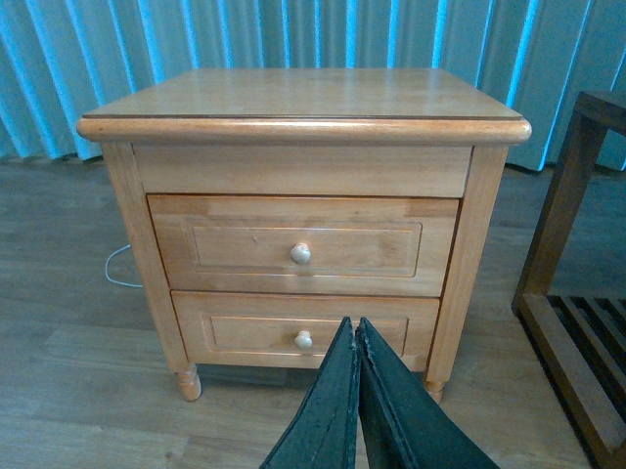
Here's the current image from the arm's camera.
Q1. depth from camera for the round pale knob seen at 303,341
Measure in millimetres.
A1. 555 mm.

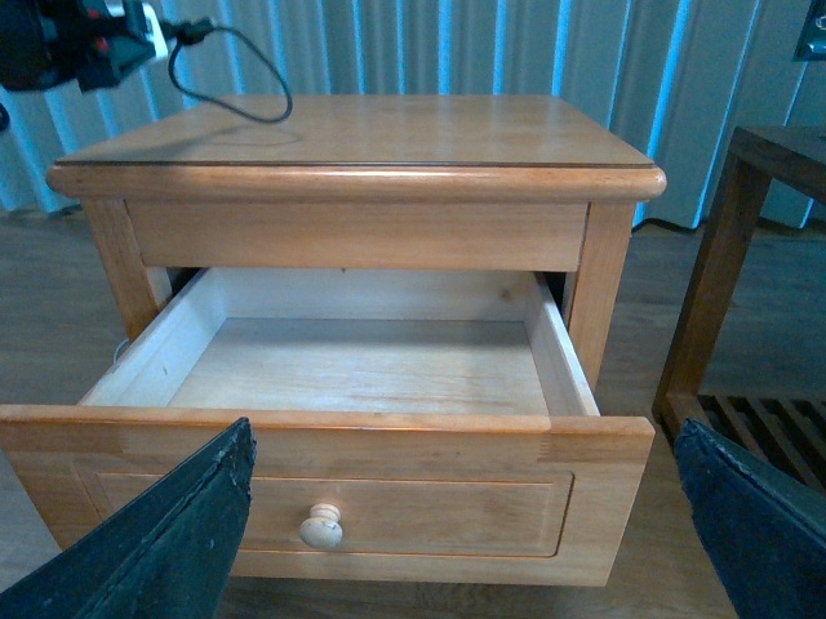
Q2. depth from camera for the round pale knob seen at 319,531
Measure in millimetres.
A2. 297 mm.

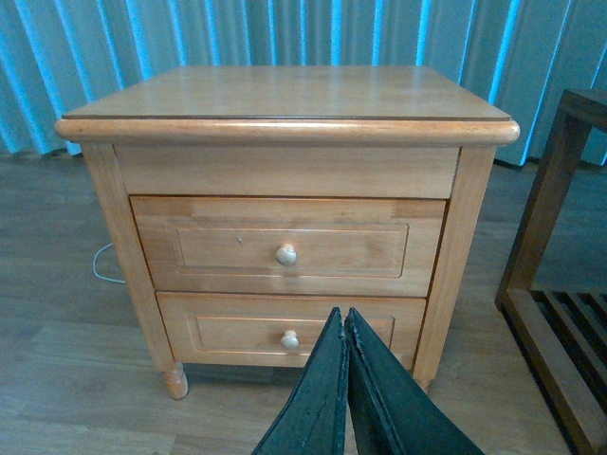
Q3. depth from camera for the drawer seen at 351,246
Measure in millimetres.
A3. 464 mm.

